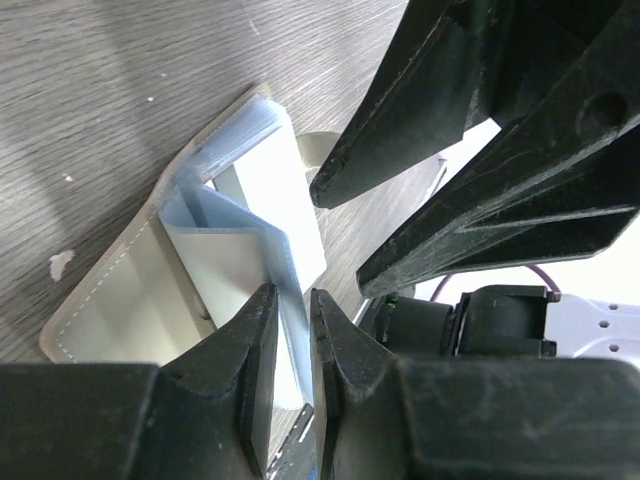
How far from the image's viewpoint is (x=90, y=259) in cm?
14.2

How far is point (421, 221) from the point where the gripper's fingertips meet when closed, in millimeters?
52

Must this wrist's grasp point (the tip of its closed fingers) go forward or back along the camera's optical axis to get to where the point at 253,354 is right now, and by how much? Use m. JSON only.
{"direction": "back", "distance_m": 0.064}

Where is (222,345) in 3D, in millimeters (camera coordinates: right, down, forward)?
(-20, 22, 88)

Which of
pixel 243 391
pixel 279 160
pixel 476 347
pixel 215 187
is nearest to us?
pixel 243 391

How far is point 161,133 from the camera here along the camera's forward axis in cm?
16.3

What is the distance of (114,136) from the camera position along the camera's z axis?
14.5 cm

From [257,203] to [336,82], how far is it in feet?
0.467

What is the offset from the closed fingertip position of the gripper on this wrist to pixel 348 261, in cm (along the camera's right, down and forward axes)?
(3.2, -0.2, 19.9)

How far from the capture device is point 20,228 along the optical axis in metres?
0.120

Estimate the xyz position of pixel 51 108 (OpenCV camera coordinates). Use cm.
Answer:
(-8.0, -3.9, 12.5)

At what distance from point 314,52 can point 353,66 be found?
0.060 meters

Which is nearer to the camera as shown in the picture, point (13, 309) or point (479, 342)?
point (13, 309)

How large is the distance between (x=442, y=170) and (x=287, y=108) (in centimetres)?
42.3

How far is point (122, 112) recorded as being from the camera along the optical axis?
147 millimetres

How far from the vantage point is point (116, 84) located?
0.470ft

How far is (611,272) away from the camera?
62.1 cm

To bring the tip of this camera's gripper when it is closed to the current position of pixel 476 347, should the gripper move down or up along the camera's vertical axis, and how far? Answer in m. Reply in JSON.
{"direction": "down", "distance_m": 0.066}

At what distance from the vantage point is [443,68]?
136 mm

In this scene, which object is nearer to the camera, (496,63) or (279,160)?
(496,63)

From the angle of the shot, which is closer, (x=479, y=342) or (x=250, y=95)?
(x=250, y=95)

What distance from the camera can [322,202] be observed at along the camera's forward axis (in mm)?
159

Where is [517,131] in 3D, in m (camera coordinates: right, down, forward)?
(0.048, -0.026, 0.107)

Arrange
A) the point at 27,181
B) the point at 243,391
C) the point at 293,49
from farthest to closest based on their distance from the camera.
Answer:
the point at 293,49
the point at 27,181
the point at 243,391

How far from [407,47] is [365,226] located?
24.6 cm

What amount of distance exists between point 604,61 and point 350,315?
0.963 ft

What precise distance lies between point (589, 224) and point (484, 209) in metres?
0.051
